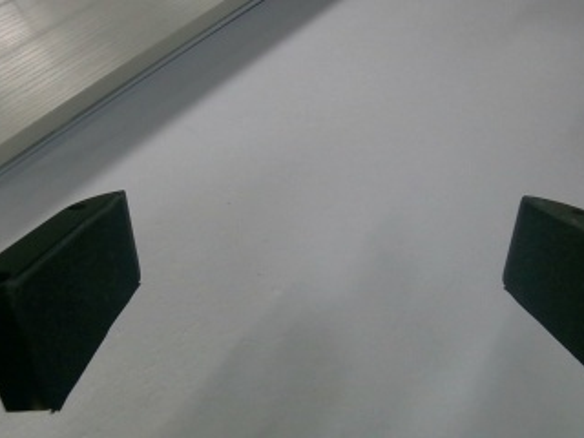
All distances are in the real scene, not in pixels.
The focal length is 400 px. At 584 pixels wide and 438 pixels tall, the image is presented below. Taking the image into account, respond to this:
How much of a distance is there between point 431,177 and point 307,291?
78 mm

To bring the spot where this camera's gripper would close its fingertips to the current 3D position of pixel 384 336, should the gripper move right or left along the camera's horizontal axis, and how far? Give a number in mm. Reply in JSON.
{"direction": "right", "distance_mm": 23}

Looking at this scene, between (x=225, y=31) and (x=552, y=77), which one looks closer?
(x=552, y=77)

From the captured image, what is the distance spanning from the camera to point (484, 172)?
17.9 centimetres

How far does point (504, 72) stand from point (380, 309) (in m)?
0.16

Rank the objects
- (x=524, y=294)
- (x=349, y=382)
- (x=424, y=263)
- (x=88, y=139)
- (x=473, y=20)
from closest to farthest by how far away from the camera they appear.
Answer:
(x=524, y=294)
(x=349, y=382)
(x=424, y=263)
(x=88, y=139)
(x=473, y=20)

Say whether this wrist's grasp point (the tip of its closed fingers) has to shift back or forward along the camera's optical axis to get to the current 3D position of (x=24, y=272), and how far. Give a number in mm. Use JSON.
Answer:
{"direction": "back", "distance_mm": 48}

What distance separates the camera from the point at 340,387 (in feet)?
0.44

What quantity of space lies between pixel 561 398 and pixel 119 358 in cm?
15.1

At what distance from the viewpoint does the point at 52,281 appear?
0.07 metres

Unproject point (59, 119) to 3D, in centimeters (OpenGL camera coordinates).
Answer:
(-11.7, 5.0, -19.8)

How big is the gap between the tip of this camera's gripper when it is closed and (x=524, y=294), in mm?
50

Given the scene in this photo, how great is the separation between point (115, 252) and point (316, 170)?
4.51 inches

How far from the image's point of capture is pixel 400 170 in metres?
0.18

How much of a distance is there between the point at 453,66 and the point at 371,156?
8.3 centimetres

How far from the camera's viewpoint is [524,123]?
19.5 centimetres

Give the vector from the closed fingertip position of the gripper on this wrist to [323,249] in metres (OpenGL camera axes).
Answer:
(0.003, -0.010, -0.051)

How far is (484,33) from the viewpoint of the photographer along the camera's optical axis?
23.5cm

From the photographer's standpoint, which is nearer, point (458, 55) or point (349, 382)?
point (349, 382)

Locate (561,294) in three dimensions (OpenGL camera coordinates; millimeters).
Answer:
(52, -15, -75)

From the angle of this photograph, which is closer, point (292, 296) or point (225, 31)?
point (292, 296)

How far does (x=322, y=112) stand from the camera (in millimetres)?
206

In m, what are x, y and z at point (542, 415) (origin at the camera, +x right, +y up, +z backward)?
(0.080, -0.063, -0.125)

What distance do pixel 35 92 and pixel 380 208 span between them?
0.18 m

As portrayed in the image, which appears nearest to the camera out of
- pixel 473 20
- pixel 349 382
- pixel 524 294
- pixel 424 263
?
pixel 524 294

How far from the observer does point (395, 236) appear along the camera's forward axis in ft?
0.54

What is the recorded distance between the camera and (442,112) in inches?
7.93
